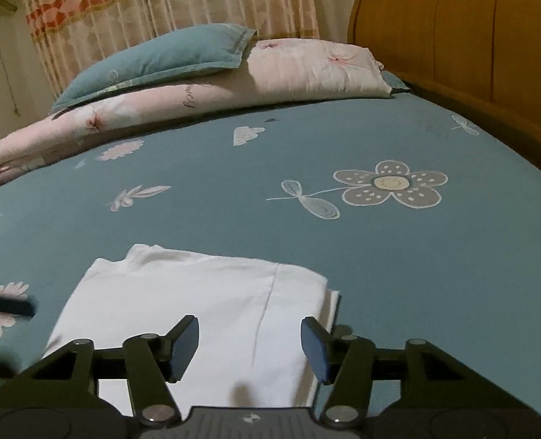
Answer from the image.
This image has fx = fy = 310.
**Question:** Find the depth of the pink floral quilt located at 295,69. (Unit: inches)
**Answer:** Approximately 33.3 inches

**Question:** Would you say the printed flower located at 391,184 or the garment located at 195,303 is farther from the camera?
**Answer:** The printed flower

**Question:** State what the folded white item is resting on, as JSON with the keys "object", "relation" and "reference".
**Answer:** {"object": "folded white cloth", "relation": "on", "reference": "blue-green floral bedsheet"}

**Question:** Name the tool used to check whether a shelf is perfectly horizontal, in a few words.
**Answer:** A spirit level.

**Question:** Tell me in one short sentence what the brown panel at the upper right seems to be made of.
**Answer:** It seems to be made of wood.

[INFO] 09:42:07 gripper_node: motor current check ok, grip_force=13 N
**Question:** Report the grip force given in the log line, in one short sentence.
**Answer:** The grip force is 13 N.

**Question:** From the viewpoint of this shot, is the blue bedsheet located at 429,278 under 13 inches away?
**Answer:** Yes

**Question:** What's the range from the camera to the spot located at 162,59? (Unit: inches)
**Answer:** Approximately 32.1 inches

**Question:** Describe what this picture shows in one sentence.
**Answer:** A black gripper is in front of a folded white cloth on a bed with a blue-green floral sheet, with a pillow and a pink floral bundle farther back.

